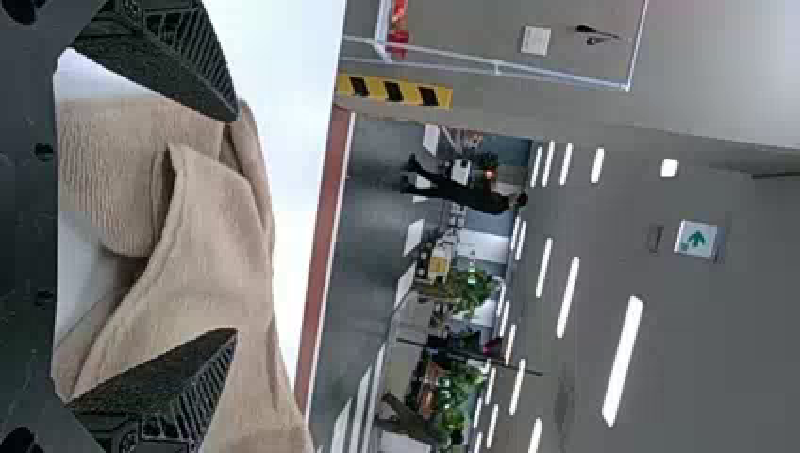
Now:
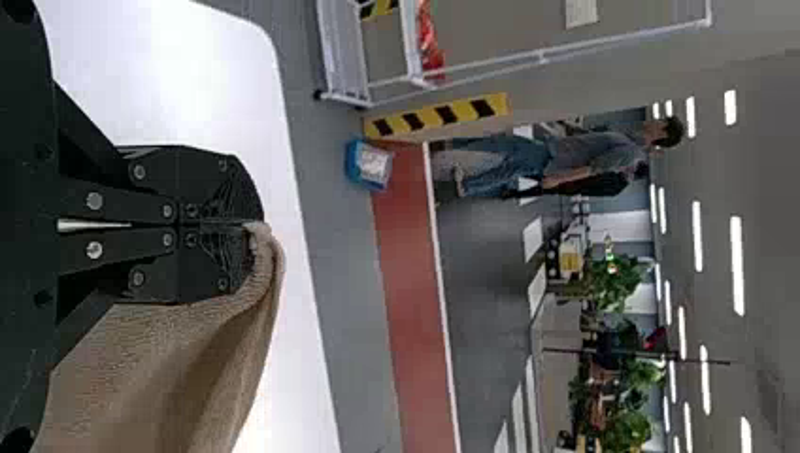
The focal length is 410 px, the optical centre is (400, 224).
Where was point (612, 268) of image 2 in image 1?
[471, 280]
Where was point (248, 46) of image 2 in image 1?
out of view
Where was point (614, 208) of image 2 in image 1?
[483, 228]
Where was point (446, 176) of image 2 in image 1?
[361, 153]
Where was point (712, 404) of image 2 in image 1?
[517, 406]
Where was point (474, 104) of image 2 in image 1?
[421, 90]
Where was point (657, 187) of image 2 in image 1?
[522, 220]
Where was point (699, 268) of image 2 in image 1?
[537, 295]
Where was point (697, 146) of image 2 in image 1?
[563, 194]
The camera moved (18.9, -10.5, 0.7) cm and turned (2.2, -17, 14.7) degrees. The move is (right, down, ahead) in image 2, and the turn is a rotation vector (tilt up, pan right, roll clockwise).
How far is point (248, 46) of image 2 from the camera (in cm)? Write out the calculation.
Same point in image 1: out of view, so can't triangulate
Estimated depth ≈ 52.6 cm
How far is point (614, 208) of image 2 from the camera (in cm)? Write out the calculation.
Same point in image 1: (483, 228)
Lens distortion: small
Corrected for the turn = (483, 228) rotated by (-2.2, 17, -14.7) degrees = (621, 205)
Shift in x = 621 - 614 = 7 px, too small to triangulate
Estimated depth ≈ 1070.8 cm
